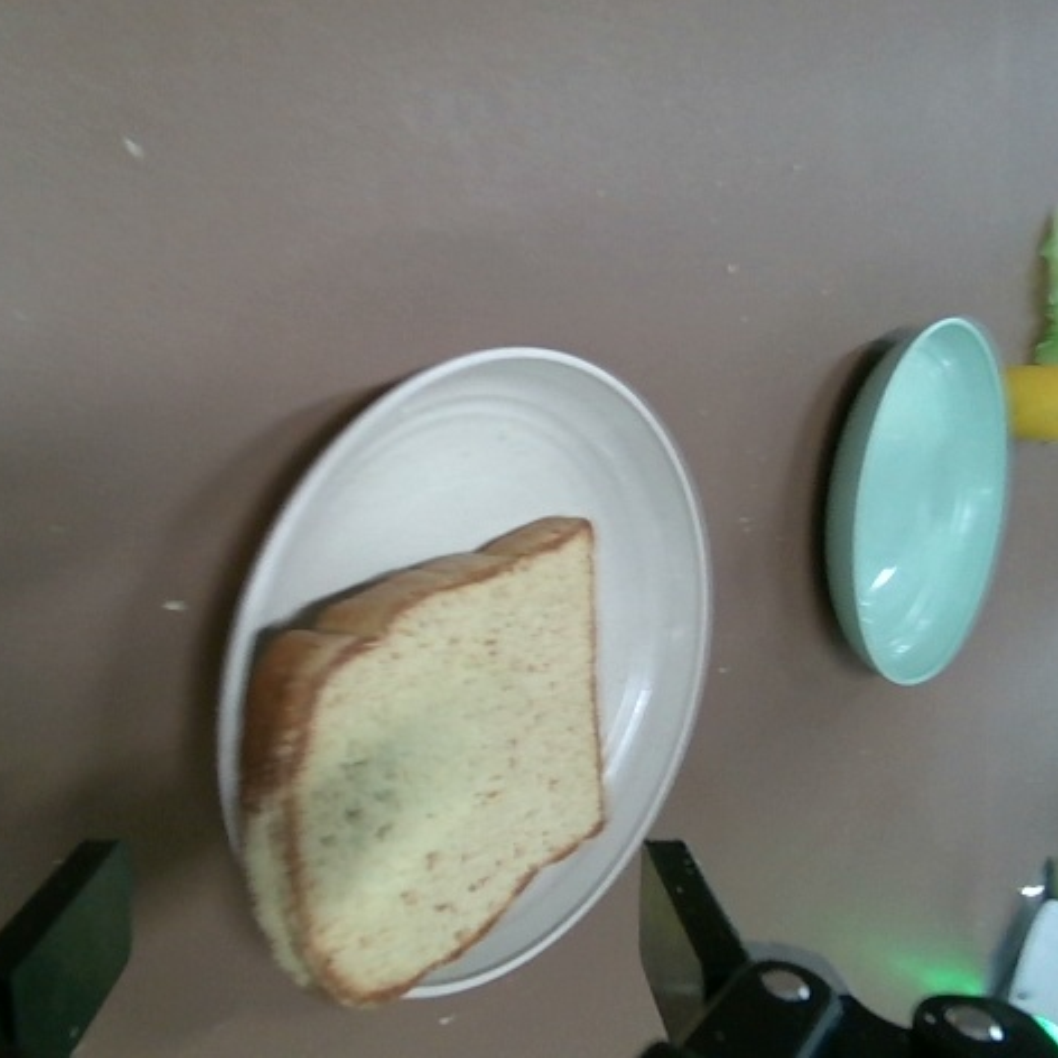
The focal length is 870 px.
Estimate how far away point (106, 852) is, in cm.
14.3
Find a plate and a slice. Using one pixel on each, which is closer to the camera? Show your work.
Plate: at (920, 462), depth ~ 51.0 cm
Slice: at (422, 743), depth ~ 23.8 cm
Comparison: 23.8 < 51.0
Closer: slice
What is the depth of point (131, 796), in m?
0.223
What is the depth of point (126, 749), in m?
0.221
